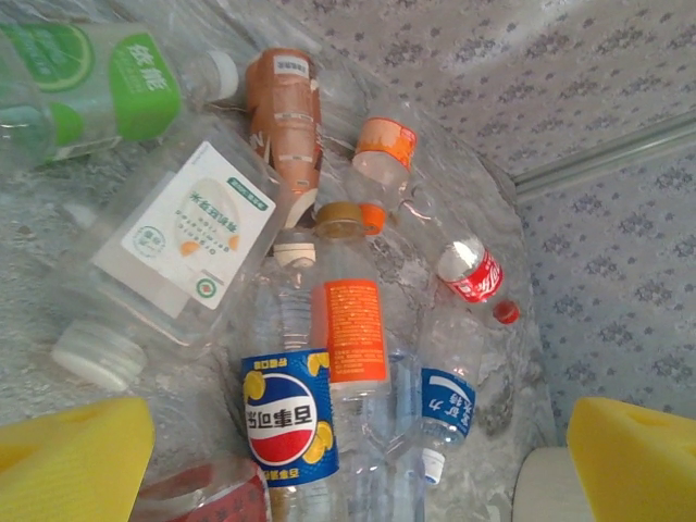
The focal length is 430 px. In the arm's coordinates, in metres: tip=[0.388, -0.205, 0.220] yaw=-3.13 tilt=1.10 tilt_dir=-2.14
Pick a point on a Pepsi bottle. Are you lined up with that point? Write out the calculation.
Pepsi bottle: at (288, 418)
Spot straight below the gripper: (78, 432)
Gap right in the picture ≈ 0.096 m
Gap up in the picture ≈ 0.009 m
Picture right, in the arm's axes = (cos(yaw), sin(yaw)) = (cos(-3.13), sin(-3.13)) = (-1.000, -0.012)
Picture up, in the arm's axes = (-sin(yaw), cos(yaw)) = (0.012, -1.000)
Move = gap right * picture right + gap up * picture up = 0.096 * (-1.000, -0.012) + 0.009 * (0.012, -1.000) = (-0.096, -0.010) m
Target = tip + move = (0.388, -0.205) + (-0.096, -0.010) = (0.292, -0.215) m
Length of the move = sqrt((-0.096)^2 + (-0.010)^2) = 0.097 m
Lined up (within 0.02 m)? 0.097 >= 0.02, so no
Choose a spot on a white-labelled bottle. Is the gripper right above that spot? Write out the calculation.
White-labelled bottle: at (179, 233)
Spot straight below the gripper: (78, 432)
Gap right in the picture ≈ 0.013 m
Gap up in the picture ≈ 0.102 m
Picture right, in the arm's axes = (cos(yaw), sin(yaw)) = (cos(-3.13), sin(-3.13)) = (-1.000, -0.012)
Picture up, in the arm's axes = (-sin(yaw), cos(yaw)) = (0.012, -1.000)
Move = gap right * picture right + gap up * picture up = 0.013 * (-1.000, -0.012) + 0.102 * (0.012, -1.000) = (-0.012, -0.102) m
Target = tip + move = (0.388, -0.205) + (-0.012, -0.102) = (0.376, -0.307) m
Length of the move = sqrt((-0.012)^2 + (-0.102)^2) = 0.103 m
Lined up (within 0.02 m)? 0.103 >= 0.02, so no
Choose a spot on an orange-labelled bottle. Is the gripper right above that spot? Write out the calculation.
Orange-labelled bottle: at (350, 332)
Spot straight below the gripper: (78, 432)
Gap right in the picture ≈ 0.147 m
Gap up in the picture ≈ 0.069 m
Picture right, in the arm's axes = (cos(yaw), sin(yaw)) = (cos(-3.13), sin(-3.13)) = (-1.000, -0.012)
Picture up, in the arm's axes = (-sin(yaw), cos(yaw)) = (0.012, -1.000)
Move = gap right * picture right + gap up * picture up = 0.147 * (-1.000, -0.012) + 0.069 * (0.012, -1.000) = (-0.146, -0.071) m
Target = tip + move = (0.388, -0.205) + (-0.146, -0.071) = (0.242, -0.276) m
Length of the move = sqrt((-0.146)^2 + (-0.071)^2) = 0.162 m
Lined up (within 0.02 m)? 0.162 >= 0.02, so no
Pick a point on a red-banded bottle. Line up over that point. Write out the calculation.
Red-banded bottle: at (470, 273)
Spot straight below the gripper: (78, 432)
Gap right in the picture ≈ 0.339 m
Gap up in the picture ≈ 0.169 m
Picture right, in the arm's axes = (cos(yaw), sin(yaw)) = (cos(-3.13), sin(-3.13)) = (-1.000, -0.012)
Picture up, in the arm's axes = (-sin(yaw), cos(yaw)) = (0.012, -1.000)
Move = gap right * picture right + gap up * picture up = 0.339 * (-1.000, -0.012) + 0.169 * (0.012, -1.000) = (-0.337, -0.173) m
Target = tip + move = (0.388, -0.205) + (-0.337, -0.173) = (0.051, -0.378) m
Length of the move = sqrt((-0.337)^2 + (-0.173)^2) = 0.379 m
Lined up already (within 0.02 m)? 0.379 >= 0.02, so no
